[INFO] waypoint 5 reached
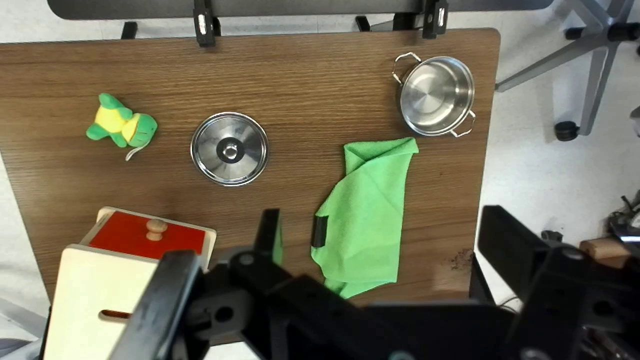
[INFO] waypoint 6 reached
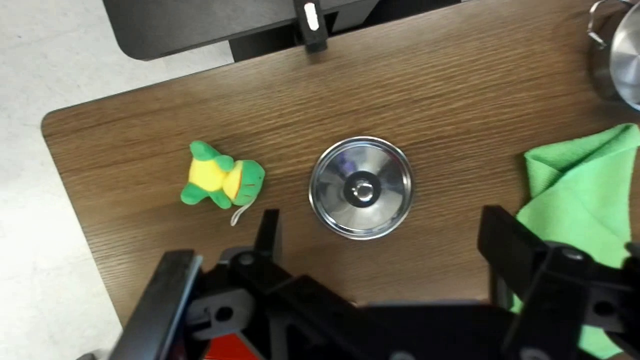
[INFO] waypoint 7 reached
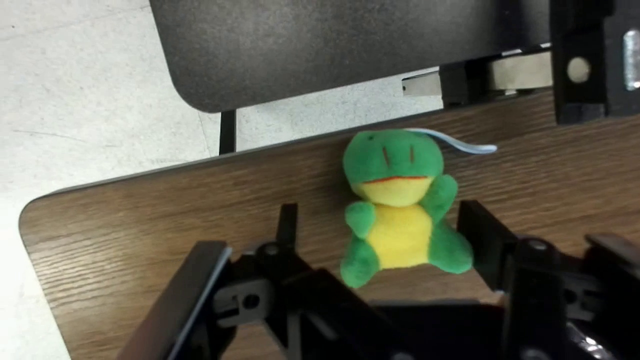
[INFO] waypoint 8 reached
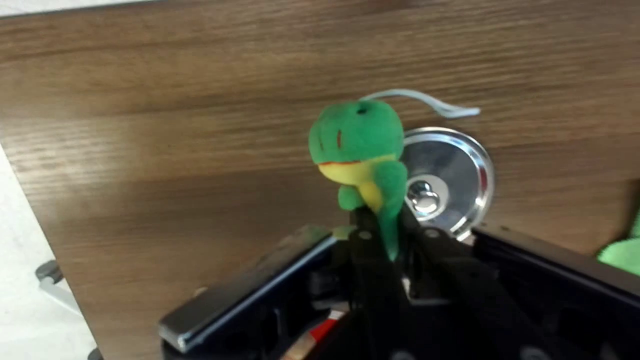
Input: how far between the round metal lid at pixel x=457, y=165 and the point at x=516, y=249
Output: 12.2 centimetres
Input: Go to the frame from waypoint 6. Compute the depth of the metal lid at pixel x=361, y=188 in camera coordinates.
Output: Maybe 32.9 centimetres.
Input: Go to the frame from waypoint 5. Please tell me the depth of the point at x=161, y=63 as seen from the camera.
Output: Roughly 41.9 centimetres.
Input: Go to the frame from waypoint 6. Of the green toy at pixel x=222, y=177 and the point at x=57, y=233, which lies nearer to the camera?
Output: Should be the green toy at pixel x=222, y=177.
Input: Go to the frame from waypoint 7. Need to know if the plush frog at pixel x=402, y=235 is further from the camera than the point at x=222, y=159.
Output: no
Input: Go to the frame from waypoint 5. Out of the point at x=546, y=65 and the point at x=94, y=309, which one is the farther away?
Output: The point at x=546, y=65 is deeper.
